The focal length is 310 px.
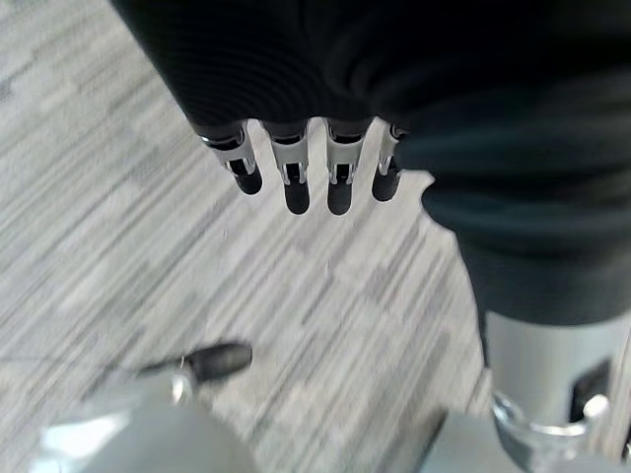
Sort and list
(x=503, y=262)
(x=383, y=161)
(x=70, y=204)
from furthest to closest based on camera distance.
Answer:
(x=70, y=204) > (x=383, y=161) > (x=503, y=262)

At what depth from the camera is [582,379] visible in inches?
2.62

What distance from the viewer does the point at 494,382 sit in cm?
8.4

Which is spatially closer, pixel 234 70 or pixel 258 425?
pixel 234 70

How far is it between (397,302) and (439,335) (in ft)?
0.394

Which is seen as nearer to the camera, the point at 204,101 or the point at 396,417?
the point at 204,101

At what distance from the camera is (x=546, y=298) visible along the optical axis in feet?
0.200

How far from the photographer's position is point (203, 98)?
73 mm

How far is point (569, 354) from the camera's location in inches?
2.52

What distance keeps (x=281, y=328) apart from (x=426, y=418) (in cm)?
35.2

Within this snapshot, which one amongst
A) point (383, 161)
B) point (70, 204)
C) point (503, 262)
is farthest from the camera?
point (70, 204)

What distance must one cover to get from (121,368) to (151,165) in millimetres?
364

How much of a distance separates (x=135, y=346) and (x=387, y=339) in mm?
468

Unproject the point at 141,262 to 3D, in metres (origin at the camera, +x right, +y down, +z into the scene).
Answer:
(-0.318, 0.015, 0.551)

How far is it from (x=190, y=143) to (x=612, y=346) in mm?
661

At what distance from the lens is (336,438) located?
1.906ft

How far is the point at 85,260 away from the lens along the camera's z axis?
533 millimetres

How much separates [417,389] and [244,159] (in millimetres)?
639

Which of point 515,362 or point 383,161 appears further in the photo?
point 383,161

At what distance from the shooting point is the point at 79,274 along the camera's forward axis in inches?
20.76

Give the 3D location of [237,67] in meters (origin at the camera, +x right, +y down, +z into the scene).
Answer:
(-0.017, -0.038, 0.063)

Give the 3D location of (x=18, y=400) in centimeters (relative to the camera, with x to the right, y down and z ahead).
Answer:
(-47.5, 23.1, 48.0)

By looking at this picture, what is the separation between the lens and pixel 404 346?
0.641m
